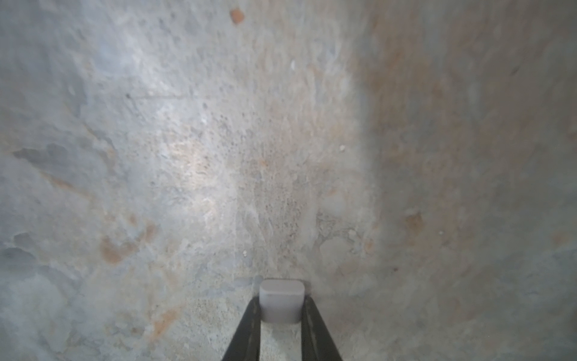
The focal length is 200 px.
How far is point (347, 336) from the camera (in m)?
0.105
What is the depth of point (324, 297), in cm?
9.5
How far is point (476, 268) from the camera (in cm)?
8.9
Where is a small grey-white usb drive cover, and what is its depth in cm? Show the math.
Pixel: (282, 293)
Edges: (259, 300), (303, 302)
Apparent size = √((303 − 259)² + (302 − 300)²) = 44 px
Actual size ≈ 1.9 cm
Depth = focal length × actual size / apparent size = 200 × 1.9 / 44 = 8.6 cm
